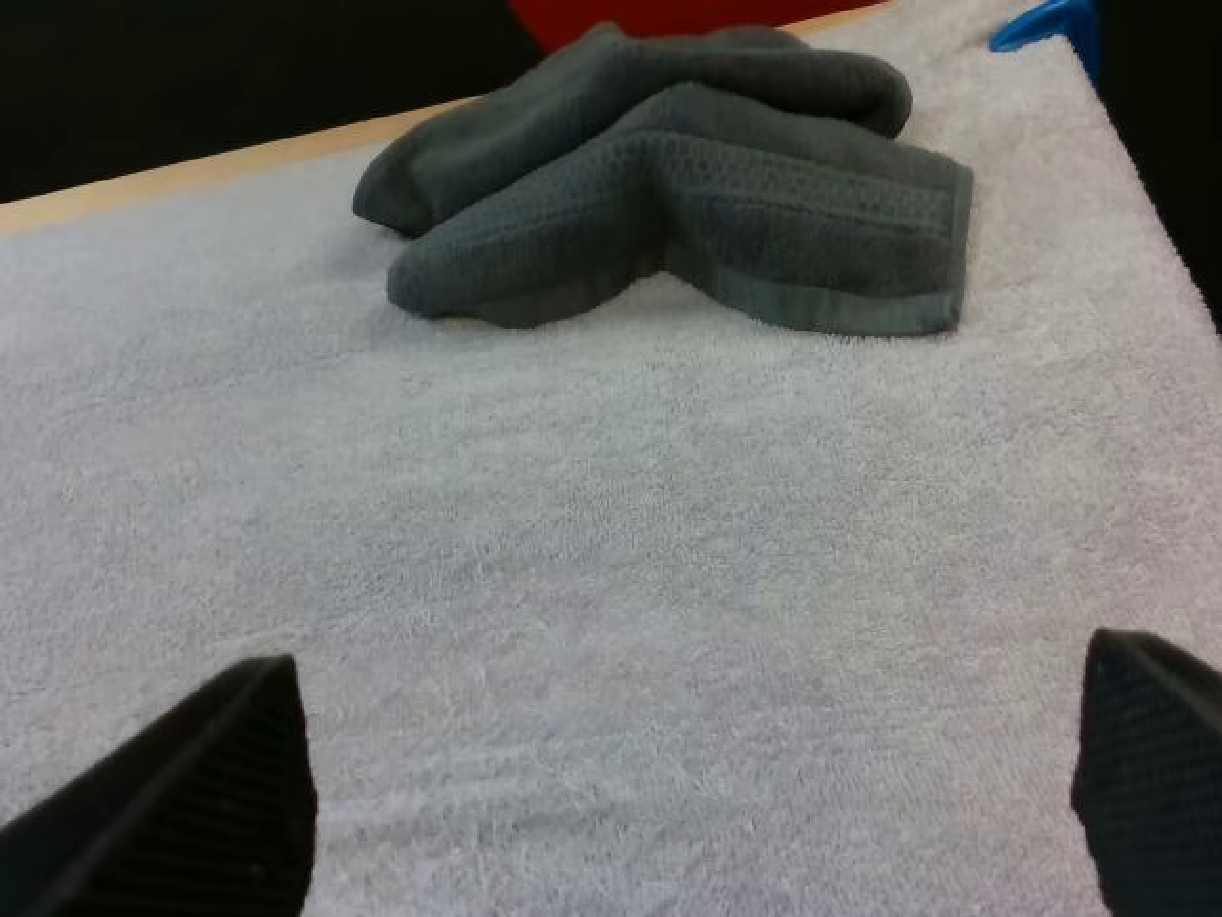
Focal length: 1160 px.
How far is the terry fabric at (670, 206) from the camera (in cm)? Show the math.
Actual size ≈ 21.7 cm
Opposite edges: (482, 202), (966, 213)
Size in the image = √((966 − 482)² + (213 − 202)²) = 484 px
Depth = focal length × actual size / size in the image = 1160 × 21.7 / 484 = 52.0 cm
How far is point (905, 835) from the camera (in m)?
0.33
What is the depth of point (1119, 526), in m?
0.38
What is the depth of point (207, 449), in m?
0.53
